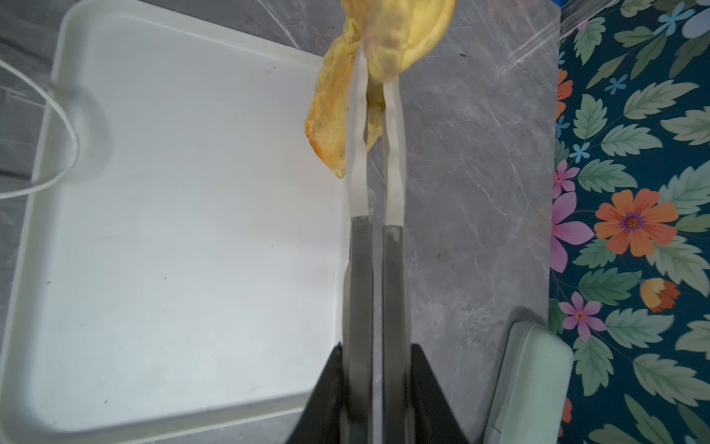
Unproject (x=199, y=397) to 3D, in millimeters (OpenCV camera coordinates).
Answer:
(-121, 129, 216)

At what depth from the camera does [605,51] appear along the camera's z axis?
0.381 meters

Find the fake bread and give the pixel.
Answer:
[332, 111]

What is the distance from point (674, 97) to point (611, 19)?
0.183 metres

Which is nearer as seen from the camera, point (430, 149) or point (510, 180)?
point (430, 149)

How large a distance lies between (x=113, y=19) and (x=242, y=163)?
0.136m

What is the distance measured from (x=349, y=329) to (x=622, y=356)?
0.445 metres

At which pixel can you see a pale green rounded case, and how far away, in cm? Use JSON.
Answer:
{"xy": [530, 386], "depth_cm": 27.5}

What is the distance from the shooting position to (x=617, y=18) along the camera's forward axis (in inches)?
14.58

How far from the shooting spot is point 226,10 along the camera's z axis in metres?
0.240

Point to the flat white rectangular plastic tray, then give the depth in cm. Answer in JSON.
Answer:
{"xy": [171, 249], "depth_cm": 21.5}

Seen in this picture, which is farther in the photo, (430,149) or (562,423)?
(562,423)

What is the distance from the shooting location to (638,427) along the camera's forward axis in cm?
28.9

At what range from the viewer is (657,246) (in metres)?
0.293

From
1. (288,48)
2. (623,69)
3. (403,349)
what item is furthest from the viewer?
(623,69)

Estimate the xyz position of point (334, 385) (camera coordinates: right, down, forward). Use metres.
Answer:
(-0.005, 0.043, 0.074)

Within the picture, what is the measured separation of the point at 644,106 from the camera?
0.322 metres

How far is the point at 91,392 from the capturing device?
0.197 metres

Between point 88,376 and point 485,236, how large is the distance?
0.383 metres

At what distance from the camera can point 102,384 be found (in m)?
0.199
